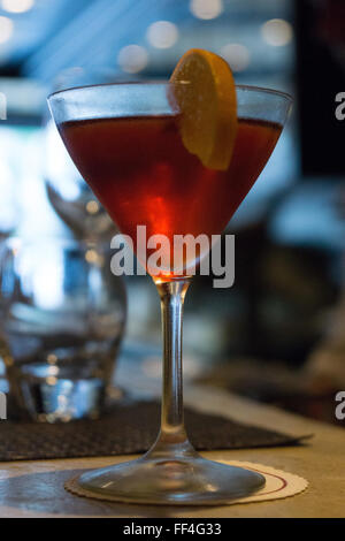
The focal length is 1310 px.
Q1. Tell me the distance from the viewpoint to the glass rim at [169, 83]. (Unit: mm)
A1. It's roughly 521 millimetres from the lens.

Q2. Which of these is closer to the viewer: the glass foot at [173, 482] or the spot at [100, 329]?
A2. Pretty sure it's the glass foot at [173, 482].

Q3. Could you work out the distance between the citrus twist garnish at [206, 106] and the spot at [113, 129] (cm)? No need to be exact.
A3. I get 4 centimetres.

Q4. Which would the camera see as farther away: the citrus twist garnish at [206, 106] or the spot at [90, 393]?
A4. That would be the spot at [90, 393].

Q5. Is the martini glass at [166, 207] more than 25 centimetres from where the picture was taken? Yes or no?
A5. yes

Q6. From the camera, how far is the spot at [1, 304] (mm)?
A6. About 728 millimetres.

